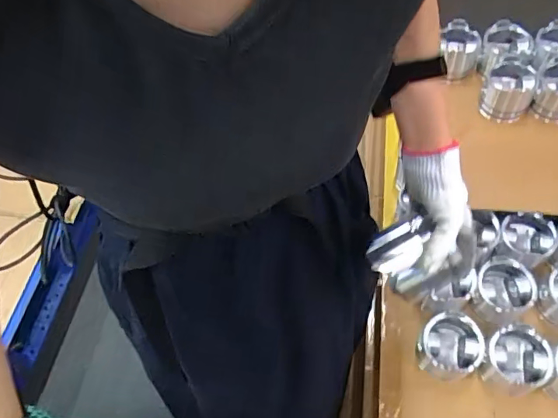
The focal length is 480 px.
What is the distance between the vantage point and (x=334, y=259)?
57.8 cm

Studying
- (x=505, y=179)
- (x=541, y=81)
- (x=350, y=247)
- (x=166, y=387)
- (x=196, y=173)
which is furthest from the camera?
(x=505, y=179)

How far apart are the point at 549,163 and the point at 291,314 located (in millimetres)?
692

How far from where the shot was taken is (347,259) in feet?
1.978

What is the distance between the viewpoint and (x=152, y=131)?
0.855 ft

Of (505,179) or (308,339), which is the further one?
(505,179)

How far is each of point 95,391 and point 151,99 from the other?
121.7 centimetres

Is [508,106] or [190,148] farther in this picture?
[508,106]

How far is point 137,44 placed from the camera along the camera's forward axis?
23.2 centimetres

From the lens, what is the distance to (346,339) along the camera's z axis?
2.440 ft

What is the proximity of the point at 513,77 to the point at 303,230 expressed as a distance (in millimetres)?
664

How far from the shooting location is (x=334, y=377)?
0.771m

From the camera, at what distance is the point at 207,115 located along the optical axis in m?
0.268

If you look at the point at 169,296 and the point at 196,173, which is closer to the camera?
the point at 196,173

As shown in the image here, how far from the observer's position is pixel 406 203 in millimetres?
881

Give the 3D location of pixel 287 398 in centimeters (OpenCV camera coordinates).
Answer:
(1.3, 27.9, 70.2)

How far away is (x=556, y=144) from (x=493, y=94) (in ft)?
0.574

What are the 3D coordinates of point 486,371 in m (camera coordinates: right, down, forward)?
(0.338, 0.264, 0.775)

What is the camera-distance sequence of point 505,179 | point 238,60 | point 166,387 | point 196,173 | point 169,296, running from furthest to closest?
point 505,179
point 166,387
point 169,296
point 196,173
point 238,60

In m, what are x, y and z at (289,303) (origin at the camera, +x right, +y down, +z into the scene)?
(0.012, 0.110, 0.555)

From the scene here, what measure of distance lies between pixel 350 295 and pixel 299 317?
119 mm

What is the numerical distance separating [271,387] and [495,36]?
80.4 centimetres

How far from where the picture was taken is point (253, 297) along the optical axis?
52.2 cm
